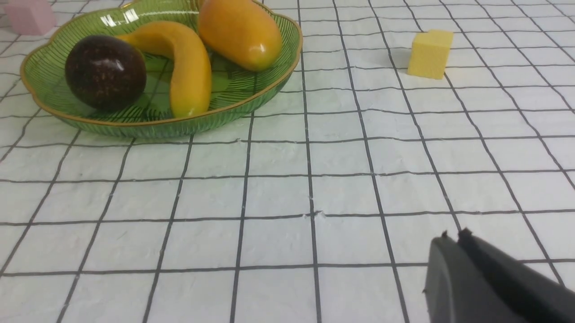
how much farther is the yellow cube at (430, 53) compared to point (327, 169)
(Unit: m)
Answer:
0.077 meters
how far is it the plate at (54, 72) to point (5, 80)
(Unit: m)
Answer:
0.074 meters
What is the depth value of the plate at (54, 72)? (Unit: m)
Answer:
0.384 meters
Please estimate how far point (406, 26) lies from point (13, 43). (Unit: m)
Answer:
0.457 meters
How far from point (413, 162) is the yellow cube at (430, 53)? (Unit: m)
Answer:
0.132 meters
